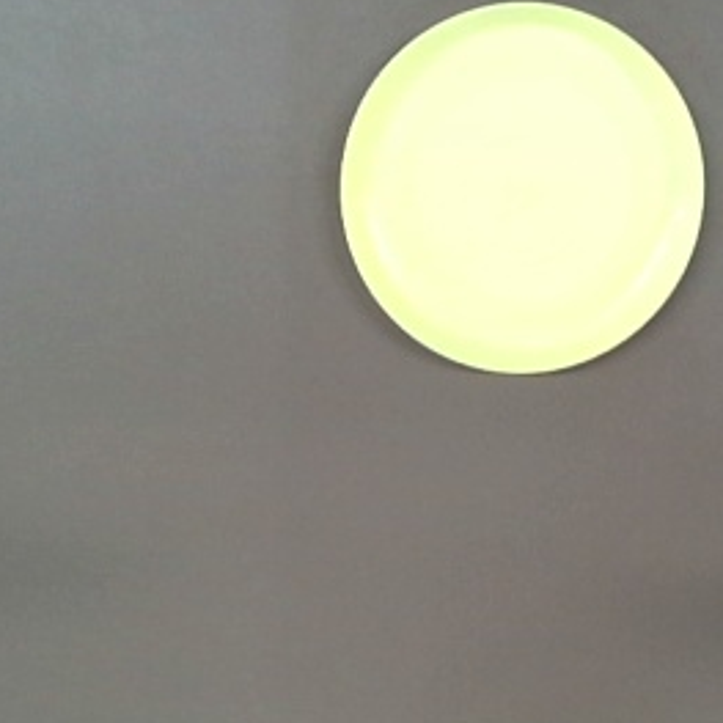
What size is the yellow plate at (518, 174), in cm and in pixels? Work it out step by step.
Physical size ≈ 18.5 cm
Opposite edges: (522, 4), (522, 372)
Apparent size = 372 - 4 = 368 px
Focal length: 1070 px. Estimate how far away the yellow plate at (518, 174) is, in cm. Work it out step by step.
Distance = focal length * physical size / apparent size = 1070 * 18.5 / 368 = 53.8 cm
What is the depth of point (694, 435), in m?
0.581
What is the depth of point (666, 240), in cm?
55.0
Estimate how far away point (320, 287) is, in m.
0.568
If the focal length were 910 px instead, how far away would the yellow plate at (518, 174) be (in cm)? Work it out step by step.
Distance = focal length * physical size / apparent size = 910 * 18.5 / 368 = 45.7 cm
